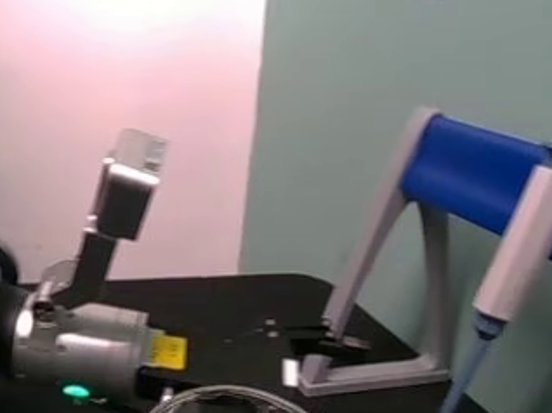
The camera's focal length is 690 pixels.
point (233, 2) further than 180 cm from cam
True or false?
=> false
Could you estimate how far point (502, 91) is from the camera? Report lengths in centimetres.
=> 65.7 cm
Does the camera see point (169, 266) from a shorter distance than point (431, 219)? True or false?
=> false
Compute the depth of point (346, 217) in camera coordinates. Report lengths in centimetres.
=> 90.0 cm
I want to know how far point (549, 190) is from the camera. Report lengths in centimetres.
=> 44.7 cm
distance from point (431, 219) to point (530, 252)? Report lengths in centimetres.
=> 19.3 cm
